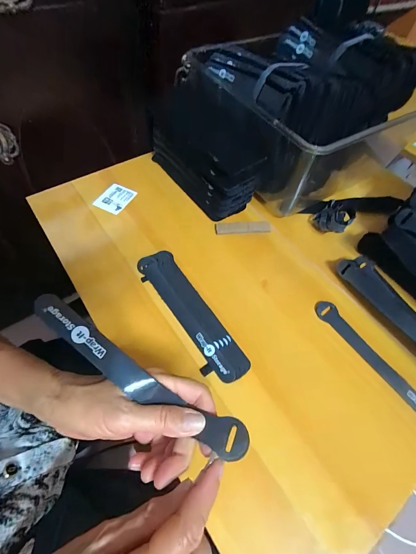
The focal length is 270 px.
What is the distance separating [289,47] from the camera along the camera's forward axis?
46.1 centimetres

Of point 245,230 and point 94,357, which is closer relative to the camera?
point 94,357

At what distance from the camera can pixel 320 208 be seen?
460mm

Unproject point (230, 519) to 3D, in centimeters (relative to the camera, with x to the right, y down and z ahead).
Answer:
(2.1, 22.6, 25.2)

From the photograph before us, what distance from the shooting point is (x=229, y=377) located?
308 mm

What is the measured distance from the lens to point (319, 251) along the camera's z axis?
0.436 m

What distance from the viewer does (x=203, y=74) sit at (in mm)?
444

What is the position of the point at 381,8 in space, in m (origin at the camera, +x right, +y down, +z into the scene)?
(0.665, -1.032, 1.038)

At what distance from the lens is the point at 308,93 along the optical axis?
1.171 feet

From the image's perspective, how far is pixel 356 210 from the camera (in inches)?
18.22

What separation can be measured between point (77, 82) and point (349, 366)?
641 mm

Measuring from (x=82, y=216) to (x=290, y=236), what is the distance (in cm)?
33.5

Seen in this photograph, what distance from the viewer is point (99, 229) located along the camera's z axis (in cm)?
42.0

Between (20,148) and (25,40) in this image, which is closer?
(25,40)

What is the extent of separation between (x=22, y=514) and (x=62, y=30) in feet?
1.940

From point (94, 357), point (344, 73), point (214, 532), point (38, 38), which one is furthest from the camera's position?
point (38, 38)

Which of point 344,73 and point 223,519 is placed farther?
point 344,73

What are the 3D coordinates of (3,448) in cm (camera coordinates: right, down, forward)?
(-18.7, 15.7, 24.8)

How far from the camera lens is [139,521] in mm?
171

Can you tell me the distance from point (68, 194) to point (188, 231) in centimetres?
22.0

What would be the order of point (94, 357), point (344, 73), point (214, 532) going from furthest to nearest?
point (344, 73), point (214, 532), point (94, 357)

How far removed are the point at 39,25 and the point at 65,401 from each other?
50.1 cm

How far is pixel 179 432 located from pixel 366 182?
1.750 feet
